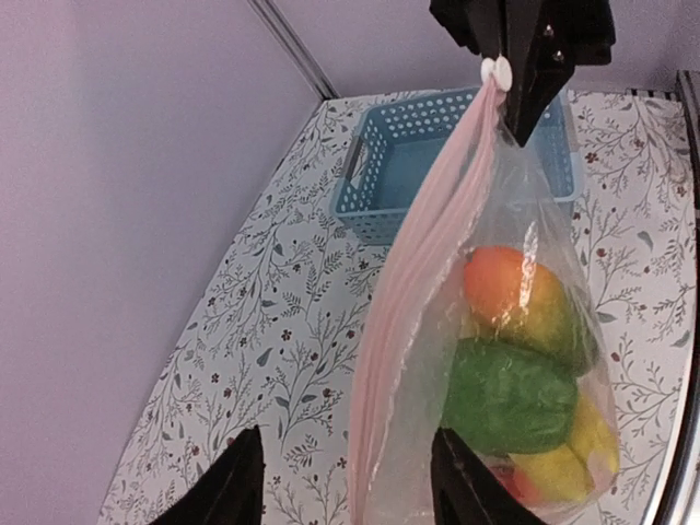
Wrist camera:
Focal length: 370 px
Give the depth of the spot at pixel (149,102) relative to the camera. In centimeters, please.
51.8
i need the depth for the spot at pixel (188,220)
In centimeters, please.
61.6
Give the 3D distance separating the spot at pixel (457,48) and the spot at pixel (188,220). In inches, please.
22.5
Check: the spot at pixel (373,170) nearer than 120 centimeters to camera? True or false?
true
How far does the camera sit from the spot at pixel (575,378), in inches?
7.1
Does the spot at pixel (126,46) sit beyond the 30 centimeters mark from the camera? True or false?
true
